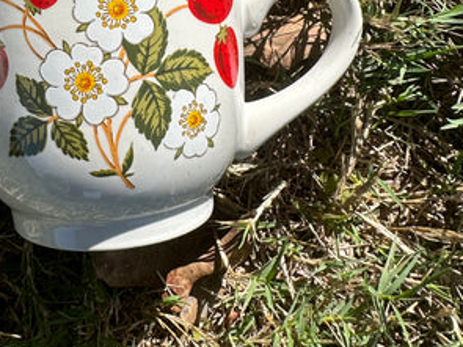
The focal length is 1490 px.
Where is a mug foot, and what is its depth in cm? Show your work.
Pixel: (113, 230)
Endpoints: (22, 236), (204, 222)
Apparent size = √((204 - 22)² + (236 - 222)²) = 183 px
True size ≈ 5.0 cm
Depth = focal length · true size / apparent size = 1490 · 5.0 / 183 = 40.7 cm
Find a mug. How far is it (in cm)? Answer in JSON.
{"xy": [116, 62], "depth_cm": 39.0}
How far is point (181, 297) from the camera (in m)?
0.460
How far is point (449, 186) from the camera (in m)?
0.467
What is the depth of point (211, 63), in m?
0.403
